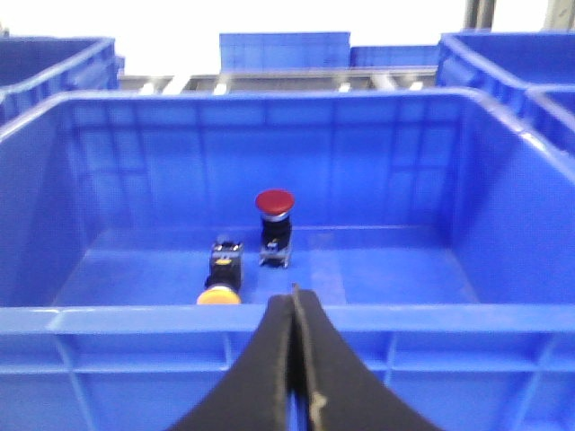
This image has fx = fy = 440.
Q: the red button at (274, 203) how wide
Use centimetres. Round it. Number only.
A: 4
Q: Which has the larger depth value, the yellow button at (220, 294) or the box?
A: yellow button
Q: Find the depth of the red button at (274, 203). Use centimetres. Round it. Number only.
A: 43
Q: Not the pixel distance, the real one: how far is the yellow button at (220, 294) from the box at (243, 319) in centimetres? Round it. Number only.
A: 21
